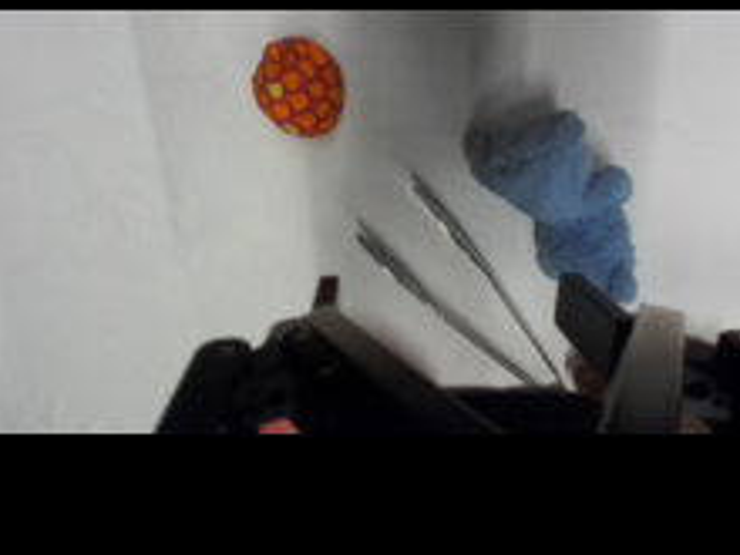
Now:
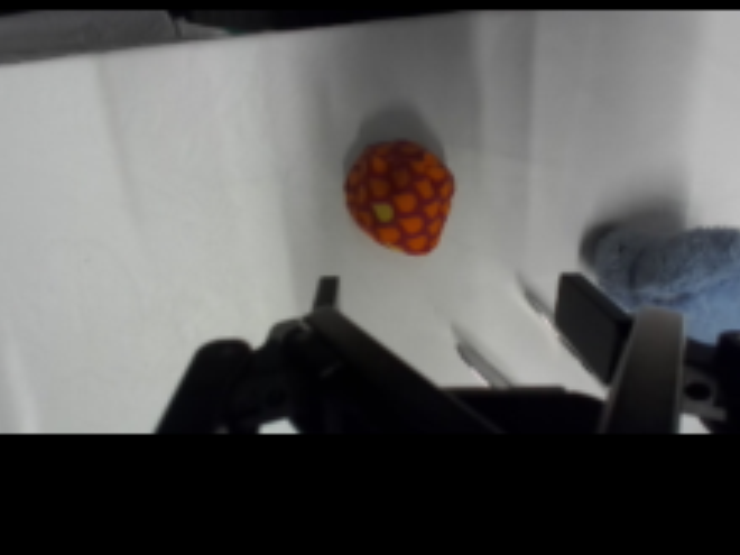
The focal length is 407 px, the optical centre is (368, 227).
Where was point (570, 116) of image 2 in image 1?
[448, 25]
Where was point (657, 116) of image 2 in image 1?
[523, 26]
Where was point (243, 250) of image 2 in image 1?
[174, 144]
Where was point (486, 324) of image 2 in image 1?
[386, 218]
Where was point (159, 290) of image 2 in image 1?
[102, 181]
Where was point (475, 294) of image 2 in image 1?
[376, 189]
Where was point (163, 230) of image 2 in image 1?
[104, 125]
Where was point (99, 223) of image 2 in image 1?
[49, 117]
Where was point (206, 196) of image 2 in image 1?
[141, 94]
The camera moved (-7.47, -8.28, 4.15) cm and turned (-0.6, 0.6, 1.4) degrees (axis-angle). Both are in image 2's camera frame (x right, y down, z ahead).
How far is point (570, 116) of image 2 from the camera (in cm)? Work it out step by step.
Same point in image 1: (448, 25)
Lens distortion: small
Without the rotation = (448, 25) rotated by (0.6, -0.6, -1.4) degrees = (439, 18)
Disparity in x = 439 − 570 = -131 px
Pixels from centre = 439 − 368 = 71 px
Depth = (focal length × move right − pixels from centre × move ahead) / disparity = (407 × (-7.47) − 71 × 4.15) / (-131) = (-3040.29 − 294.65) / (-131) = -3334.94 / (-131) = 25.5 cm
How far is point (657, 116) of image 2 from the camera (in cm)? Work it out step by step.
Same point in image 1: (523, 26)
Lens distortion: small
Without the rotation = (523, 26) rotated by (0.6, -0.6, -1.4) degrees = (514, 18)
Disparity in x = 514 − 657 = -143 px
Pixels from centre = 514 − 368 = 146 px
Depth = (focal length × move right − pixels from centre × move ahead) / disparity = (407 × (-7.47) − 146 × 4.15) / (-143) = (-3040.29 − 605.9) / (-143) = -3646.19 / (-143) = 25.5 cm
